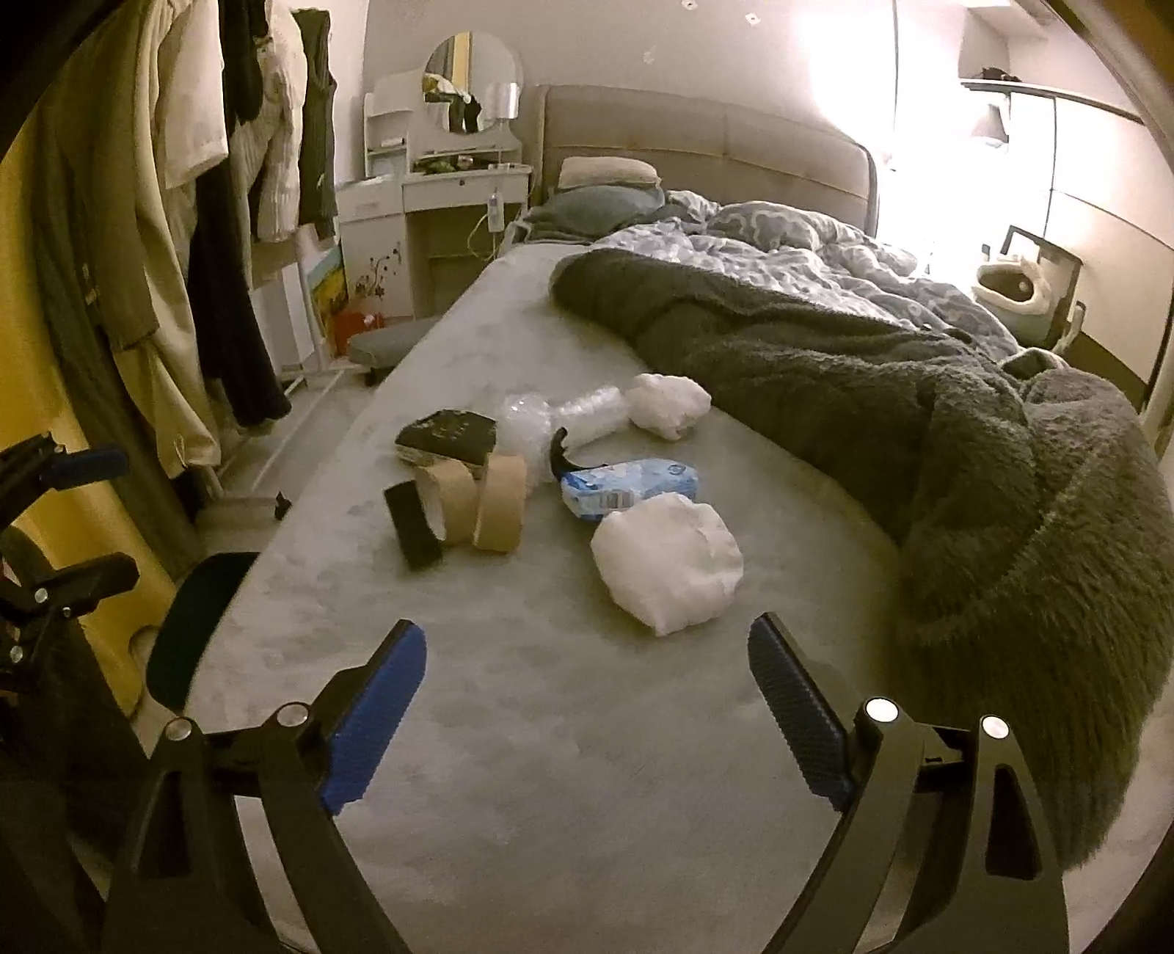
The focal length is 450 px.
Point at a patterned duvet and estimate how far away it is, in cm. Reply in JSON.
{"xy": [793, 254], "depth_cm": 96.7}
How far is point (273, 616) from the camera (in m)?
0.204
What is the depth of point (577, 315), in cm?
57.4
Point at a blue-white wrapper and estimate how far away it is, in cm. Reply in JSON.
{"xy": [629, 486], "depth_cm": 25.2}
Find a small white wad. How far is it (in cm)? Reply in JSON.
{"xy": [670, 404], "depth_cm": 32.1}
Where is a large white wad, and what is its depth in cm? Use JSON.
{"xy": [666, 562], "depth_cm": 20.8}
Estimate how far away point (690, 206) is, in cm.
121.7
